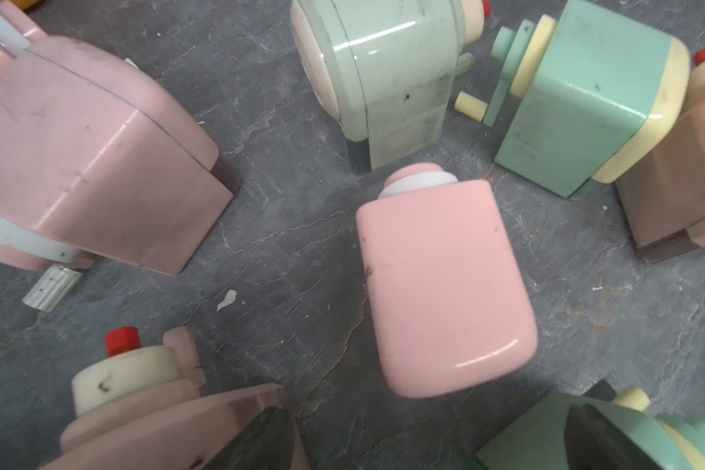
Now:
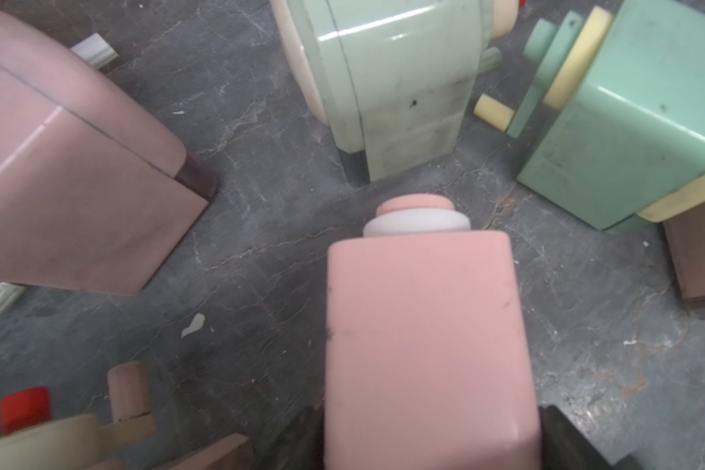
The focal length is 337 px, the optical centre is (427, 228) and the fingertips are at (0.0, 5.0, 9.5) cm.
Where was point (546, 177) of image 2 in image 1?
[518, 155]
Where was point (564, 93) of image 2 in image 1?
[524, 82]
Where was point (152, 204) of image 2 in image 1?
[193, 193]
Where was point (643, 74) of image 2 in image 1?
[581, 63]
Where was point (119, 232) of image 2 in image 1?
[169, 216]
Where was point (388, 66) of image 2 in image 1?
[387, 68]
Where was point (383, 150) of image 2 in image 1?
[383, 139]
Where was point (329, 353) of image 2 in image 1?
[371, 284]
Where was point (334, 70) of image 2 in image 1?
[347, 72]
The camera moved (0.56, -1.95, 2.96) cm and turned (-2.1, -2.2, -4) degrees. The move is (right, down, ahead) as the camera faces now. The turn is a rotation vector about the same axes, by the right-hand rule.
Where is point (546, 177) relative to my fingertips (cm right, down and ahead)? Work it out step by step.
Same point in image 1: (518, 155)
Lens distortion: small, but non-square pixels can throw off triangulation
Estimated depth ~ 16.0 cm
Right of the camera = (x - centre x) * depth / focal length = (546 - 427) * 16.0 / 337 = 5.6 cm
Down from the camera = (y - centre y) * depth / focal length = (177 - 228) * 16.0 / 337 = -2.4 cm
Offset = (right, down, depth) - fingertips = (5.6, -2.4, 16.0) - (0.0, 5.0, 9.5) = (5.6, -7.4, 6.5) cm
Between the fingers? no
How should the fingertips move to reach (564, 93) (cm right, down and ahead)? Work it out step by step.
Same point in image 1: (524, 82)
Lens distortion: small, but non-square pixels can throw off triangulation
Estimated depth ~ 12.7 cm
Right of the camera ~ 5.2 cm
Down from the camera ~ -4.8 cm
Offset = (right, down, depth) - fingertips = (5.2, -4.8, 12.7) - (0.0, 5.0, 9.5) = (5.2, -9.8, 3.2) cm
Between the fingers? no
